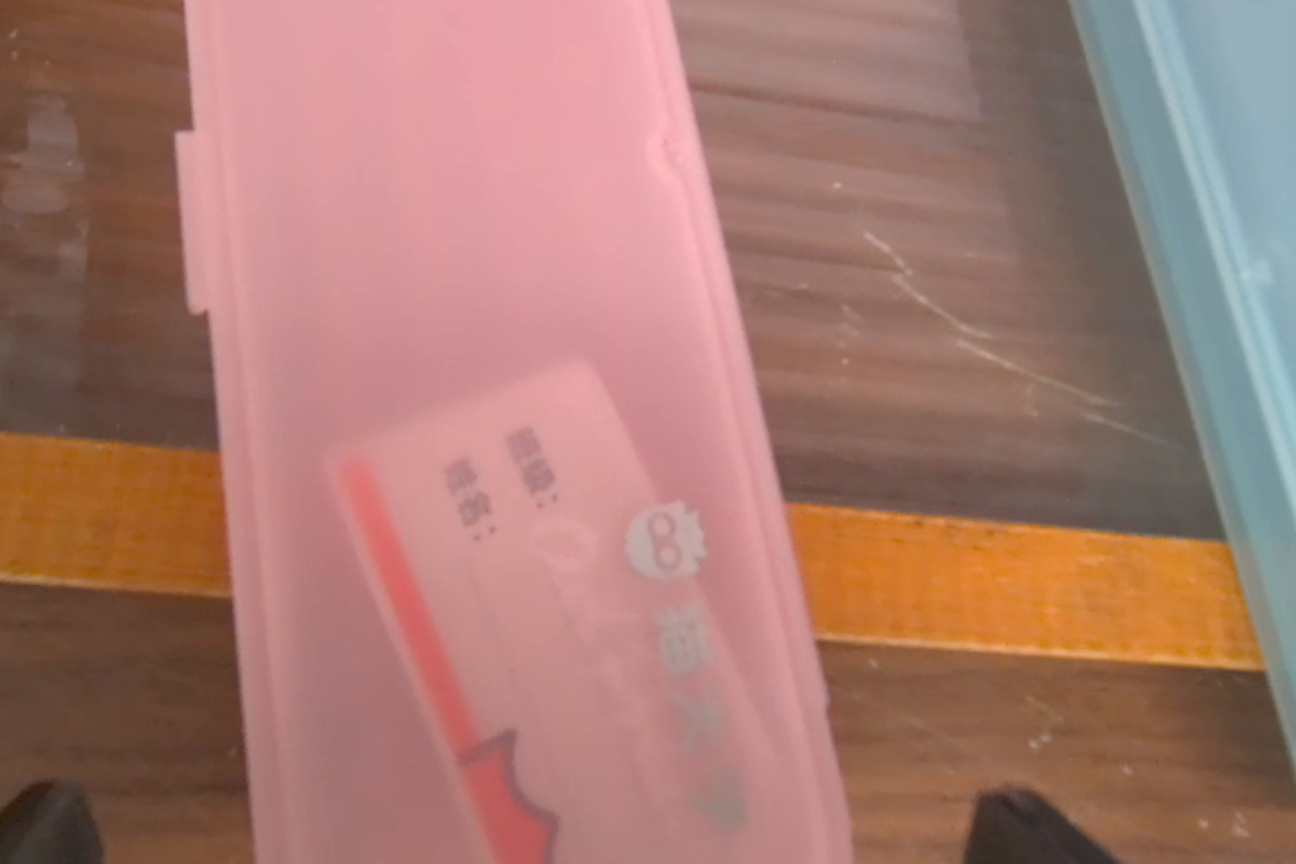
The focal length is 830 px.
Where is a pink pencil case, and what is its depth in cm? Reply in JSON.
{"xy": [549, 814], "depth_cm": 10.4}
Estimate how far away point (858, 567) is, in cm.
13.6
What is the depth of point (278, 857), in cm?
10.3
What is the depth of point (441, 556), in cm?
11.1
